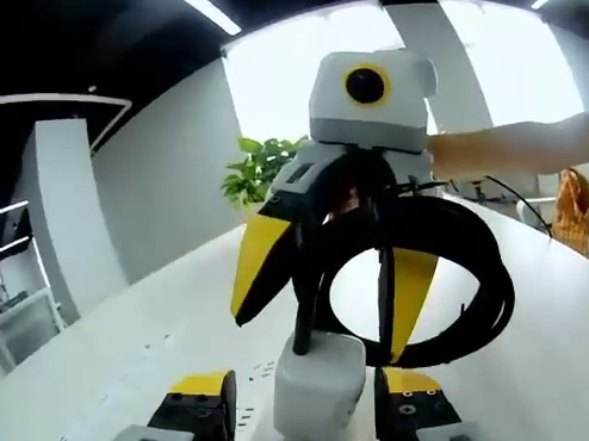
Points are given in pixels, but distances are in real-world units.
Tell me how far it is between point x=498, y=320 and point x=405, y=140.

11.4 centimeters

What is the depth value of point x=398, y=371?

8.4 centimeters

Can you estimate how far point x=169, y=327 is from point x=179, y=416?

34.2 centimeters

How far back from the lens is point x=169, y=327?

34.2 centimeters

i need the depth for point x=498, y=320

7.6 centimeters

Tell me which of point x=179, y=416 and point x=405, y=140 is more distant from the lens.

point x=405, y=140

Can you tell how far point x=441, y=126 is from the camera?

205.2 centimeters

